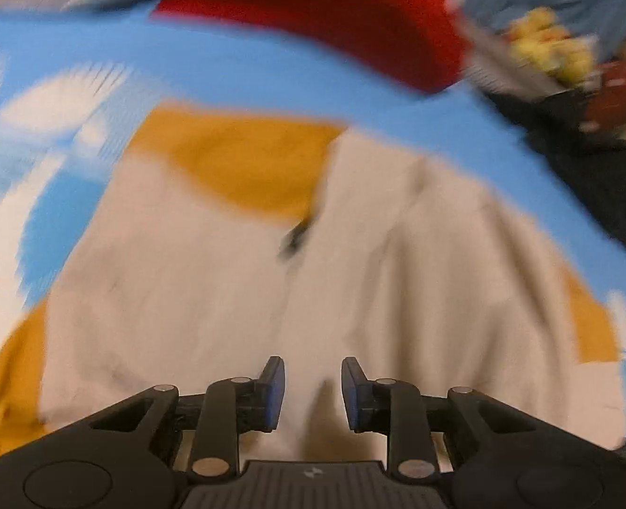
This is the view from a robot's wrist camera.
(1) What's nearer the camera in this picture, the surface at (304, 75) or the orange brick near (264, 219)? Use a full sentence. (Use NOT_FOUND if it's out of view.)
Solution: NOT_FOUND
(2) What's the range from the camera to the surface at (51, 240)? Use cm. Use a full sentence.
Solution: The camera is separated from the surface at (51, 240) by 20.1 centimeters.
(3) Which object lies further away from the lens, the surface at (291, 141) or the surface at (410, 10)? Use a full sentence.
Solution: Comparing the surface at (410, 10) and the surface at (291, 141), the more distant object is the surface at (410, 10).
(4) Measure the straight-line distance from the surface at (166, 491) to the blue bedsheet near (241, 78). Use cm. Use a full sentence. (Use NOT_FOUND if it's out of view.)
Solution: The actual distance between the surface at (166, 491) and the blue bedsheet near (241, 78) is close to 46.4 centimeters.
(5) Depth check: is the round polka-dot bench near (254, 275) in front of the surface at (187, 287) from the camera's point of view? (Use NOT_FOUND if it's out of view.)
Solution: NOT_FOUND
